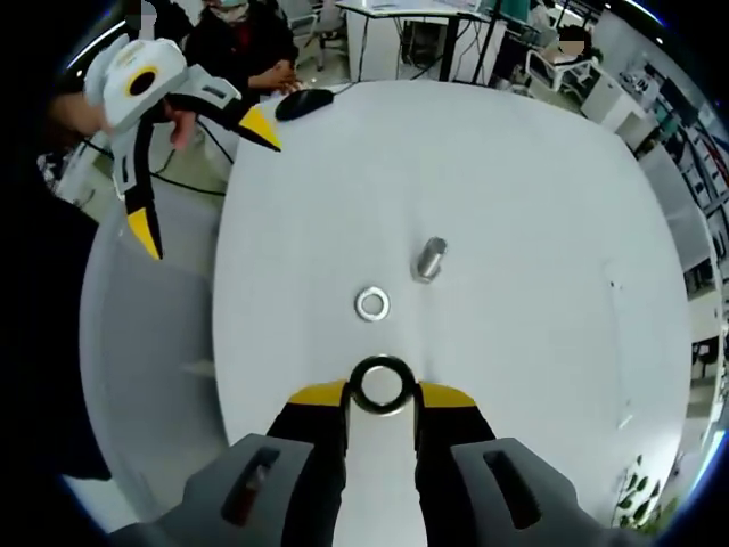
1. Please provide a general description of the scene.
A wide-angle view shows a white tabletop bearing a few metal hardware pieces, with a gripper in the foreground holding a metal ring between its yellow-tipped jaws. A second gripper with yellow tips is held by a person at the upper left. The background appears to be an office or workshop with people, desks and chairs.
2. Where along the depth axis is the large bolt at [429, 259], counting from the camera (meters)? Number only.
0.212
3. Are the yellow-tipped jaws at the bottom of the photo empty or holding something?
Holding something
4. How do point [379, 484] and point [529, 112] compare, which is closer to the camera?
point [379, 484]
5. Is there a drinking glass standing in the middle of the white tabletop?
No, there is not.
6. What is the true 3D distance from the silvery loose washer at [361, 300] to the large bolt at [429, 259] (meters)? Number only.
0.084
